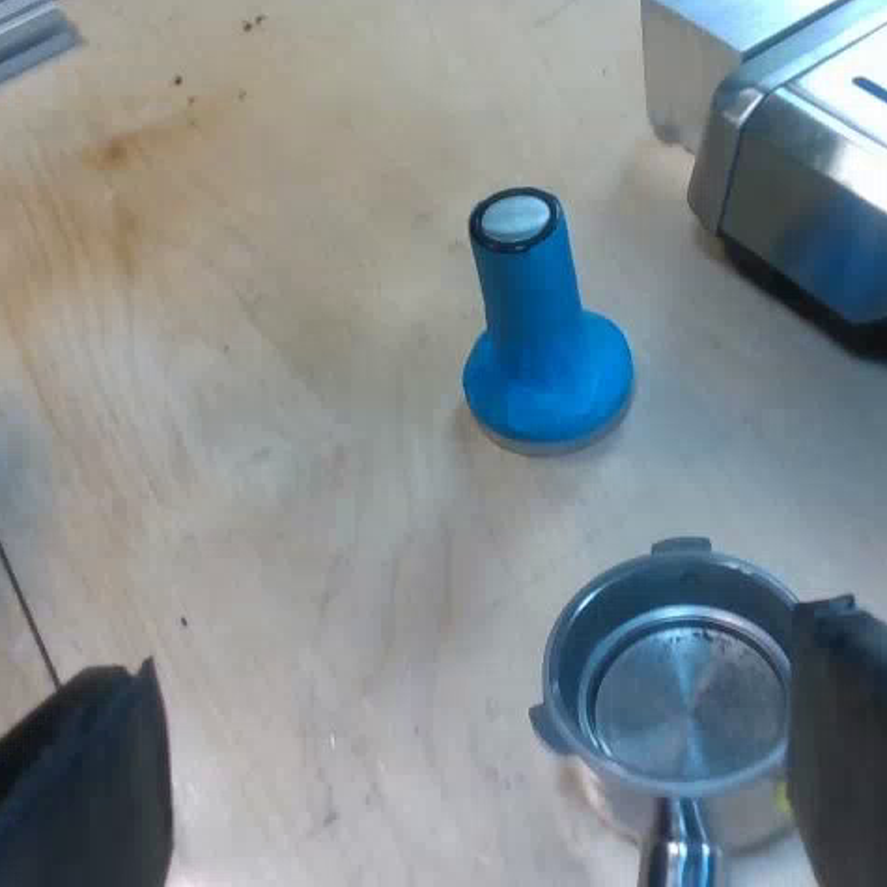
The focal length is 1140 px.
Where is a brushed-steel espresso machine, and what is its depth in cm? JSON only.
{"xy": [833, 131], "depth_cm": 30.8}
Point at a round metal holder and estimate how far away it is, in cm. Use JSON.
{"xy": [671, 691], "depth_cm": 26.0}
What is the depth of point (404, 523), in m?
0.33
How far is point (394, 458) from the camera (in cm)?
34.3
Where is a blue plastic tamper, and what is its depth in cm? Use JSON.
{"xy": [544, 337], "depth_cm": 31.4}
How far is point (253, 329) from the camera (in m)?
0.39
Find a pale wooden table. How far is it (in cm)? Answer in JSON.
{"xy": [254, 421], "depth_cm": 36.3}
